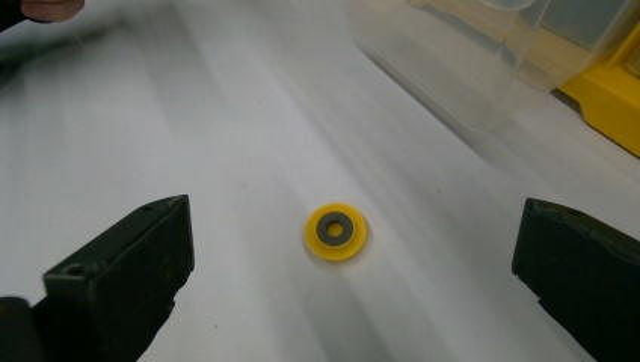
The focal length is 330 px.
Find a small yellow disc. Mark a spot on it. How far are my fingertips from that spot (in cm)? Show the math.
Where the fingertips would meet: pixel (345, 200), depth: about 11.2 cm
Small yellow disc: pixel (337, 223), depth: about 16.3 cm
Forward = object depth - fingertip depth = 16.3 - 11.2 = 5.1 cm
Right of the fingertips: about 0.0 cm
Down from the fingertips: about 1.5 cm
Total distance = sqrt(forward^2 + right^2 + down^2) = sqrt(5.1^2 + 0.0^2 + 1.5^2) = 5.3 cm
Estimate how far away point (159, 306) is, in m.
0.074
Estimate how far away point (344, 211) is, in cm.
16.4
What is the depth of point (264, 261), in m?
0.162
